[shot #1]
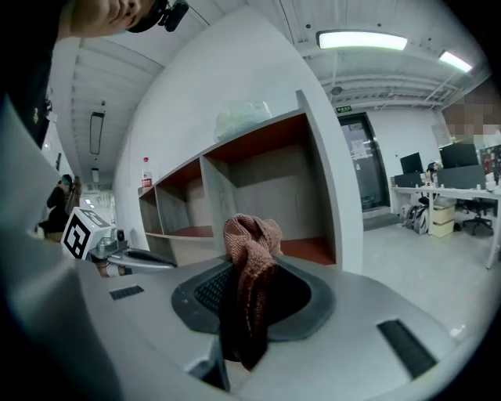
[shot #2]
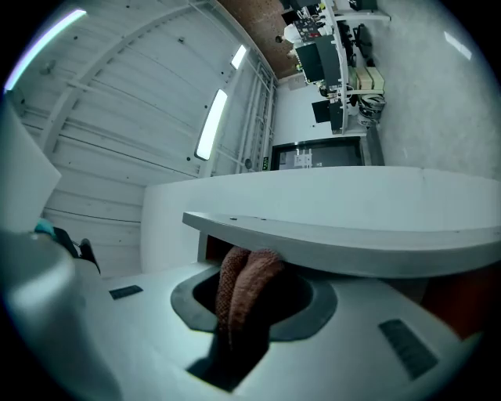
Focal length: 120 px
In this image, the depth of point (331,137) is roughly 268cm.
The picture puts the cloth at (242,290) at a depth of 6cm.
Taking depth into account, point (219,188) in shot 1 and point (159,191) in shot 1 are 32cm apart.
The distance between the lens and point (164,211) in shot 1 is 43cm.
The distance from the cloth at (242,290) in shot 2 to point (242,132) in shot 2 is 314cm.
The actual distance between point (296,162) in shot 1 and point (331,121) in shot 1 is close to 15cm.
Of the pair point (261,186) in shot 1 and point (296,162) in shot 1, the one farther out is point (261,186) in shot 1.
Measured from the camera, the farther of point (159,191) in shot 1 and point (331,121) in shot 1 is point (159,191) in shot 1.
